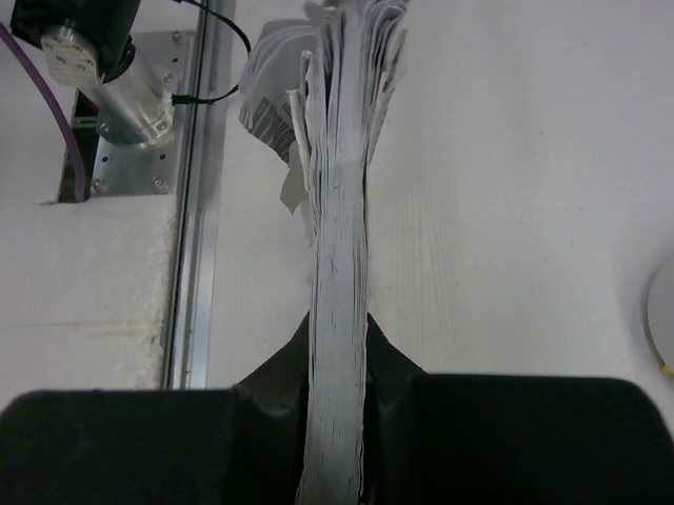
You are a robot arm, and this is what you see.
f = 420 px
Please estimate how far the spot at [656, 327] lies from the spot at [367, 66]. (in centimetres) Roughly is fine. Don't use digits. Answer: Thirty-five centimetres.
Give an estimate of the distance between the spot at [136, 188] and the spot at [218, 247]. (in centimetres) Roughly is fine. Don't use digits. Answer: Ten centimetres.
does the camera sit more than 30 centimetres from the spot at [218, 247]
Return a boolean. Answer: True
